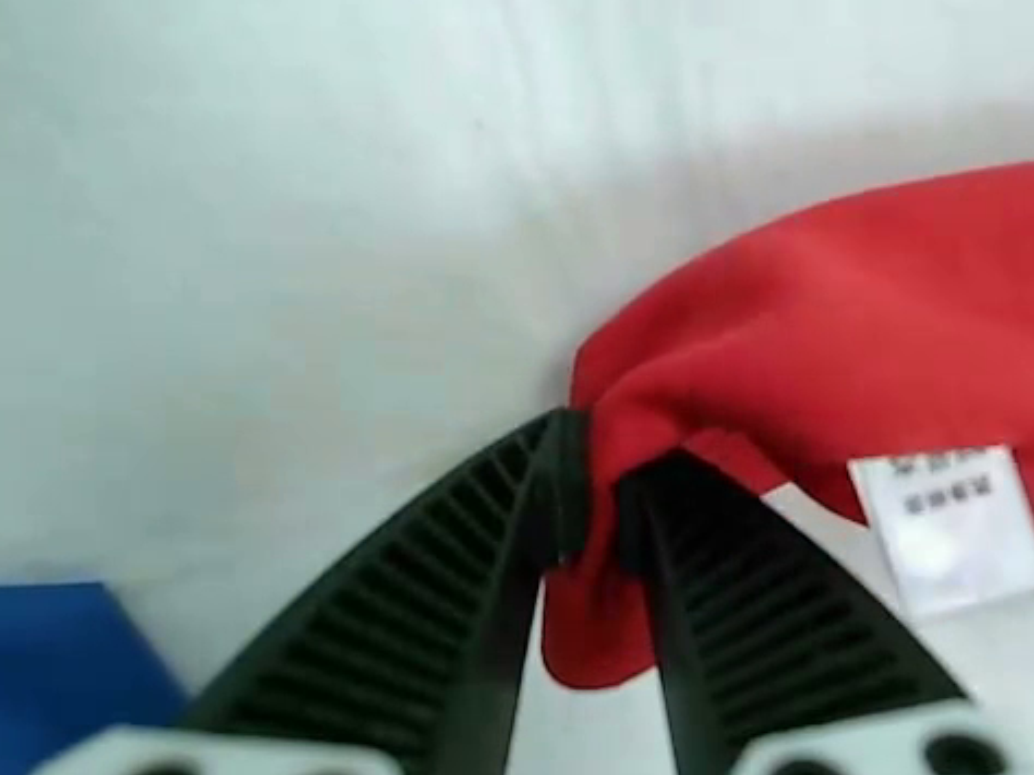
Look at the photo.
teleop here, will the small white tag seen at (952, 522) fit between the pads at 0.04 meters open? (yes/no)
Yes.
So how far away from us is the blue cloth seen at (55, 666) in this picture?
About 0.159 meters.
